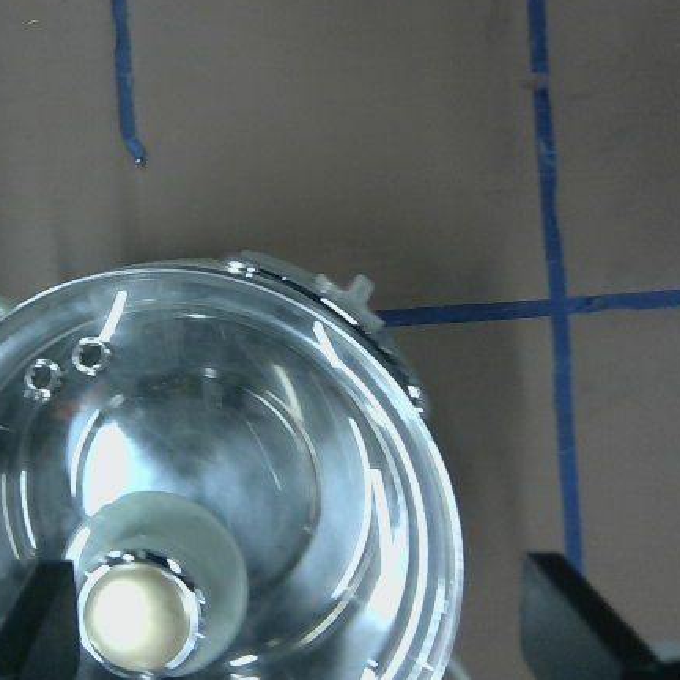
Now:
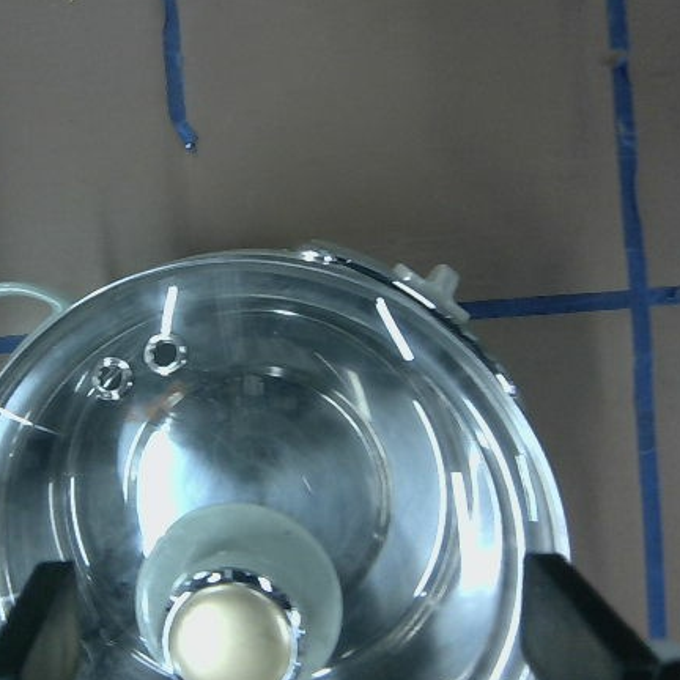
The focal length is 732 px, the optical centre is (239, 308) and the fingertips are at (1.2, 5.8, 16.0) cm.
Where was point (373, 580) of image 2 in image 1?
[304, 569]
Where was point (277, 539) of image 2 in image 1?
[190, 525]
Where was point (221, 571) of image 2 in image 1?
[134, 552]
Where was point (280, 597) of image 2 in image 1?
[186, 577]
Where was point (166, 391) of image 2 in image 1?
[101, 390]
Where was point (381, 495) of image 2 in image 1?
[311, 489]
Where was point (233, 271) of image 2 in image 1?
[157, 280]
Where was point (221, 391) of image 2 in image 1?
[161, 391]
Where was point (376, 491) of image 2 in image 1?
[307, 486]
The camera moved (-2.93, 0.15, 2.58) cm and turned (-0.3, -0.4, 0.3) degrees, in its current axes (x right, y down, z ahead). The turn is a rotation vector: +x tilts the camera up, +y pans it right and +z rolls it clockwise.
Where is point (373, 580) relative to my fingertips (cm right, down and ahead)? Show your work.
Match in image 1: (304, 569)
Lens distortion: small
Without the rotation = (304, 569) rotated by (0.3, 0.4, -0.3) degrees = (310, 564)
Parallax in x = 310 − 373 = -63 px
Pixels from centre = 310 − 239 = 71 px
Depth = (focal length × move right − pixels from centre × move ahead) / parallax = (732 × (-2.93) − 71 × 2.58) / (-63) = (-2144.76 − 183.18) / (-63) = -2327.94 / (-63) = 37.0 cm
Right of the camera = (x − centre x) × depth / focal length = (373 − 239) × 37.0 / 732 = 6.8 cm
Down from the camera = (y − centre y) × depth / focal length = (580 − 308) × 37.0 / 732 = 13.7 cm
From the fingertips = (right, down, depth) − fingertips = (6.8, 13.7, 37.0) − (1.2, 5.8, 16.0) = (5.6, 7.9, 21.0) cm
Between the fingers? no
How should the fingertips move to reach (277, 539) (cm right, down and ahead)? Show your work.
Match in image 1: (190, 525)
Lens distortion: small
Without the rotation = (190, 525) rotated by (0.3, 0.4, -0.3) degrees = (196, 521)
Parallax in x = 196 − 277 = -81 px
Pixels from centre = 196 − 239 = -43 px
Depth = (focal length × move right − pixels from centre × move ahead) / parallax = (732 × (-2.93) − (-43) × 2.58) / (-81) = (-2144.76 − (-110.94)) / (-81) = -2033.82 / (-81) = 25.1 cm
Right of the camera = (x − centre x) × depth / focal length = (277 − 239) × 25.1 / 732 = 1.3 cm
Down from the camera = (y − centre y) × depth / focal length = (539 − 308) × 25.1 / 732 = 7.9 cm
From the fingertips = (right, down, depth) − fingertips = (1.3, 7.9, 25.1) − (1.2, 5.8, 16.0) = (0.1, 2.1, 9.1) cm
Between the fingers? no
